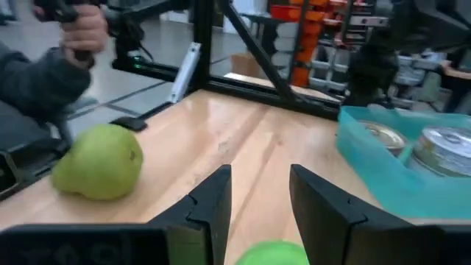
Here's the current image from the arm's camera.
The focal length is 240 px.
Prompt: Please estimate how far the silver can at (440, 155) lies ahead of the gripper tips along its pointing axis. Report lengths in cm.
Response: 17.9

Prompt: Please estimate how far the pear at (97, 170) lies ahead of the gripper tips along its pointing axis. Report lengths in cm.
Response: 10.4

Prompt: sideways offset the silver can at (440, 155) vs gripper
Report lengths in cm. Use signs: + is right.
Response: +25.0

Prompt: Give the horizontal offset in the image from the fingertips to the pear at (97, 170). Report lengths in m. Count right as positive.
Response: -0.144

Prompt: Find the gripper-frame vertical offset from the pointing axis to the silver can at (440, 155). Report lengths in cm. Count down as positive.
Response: +7.6

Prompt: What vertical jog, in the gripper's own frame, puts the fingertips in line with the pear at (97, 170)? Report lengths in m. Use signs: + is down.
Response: +0.057

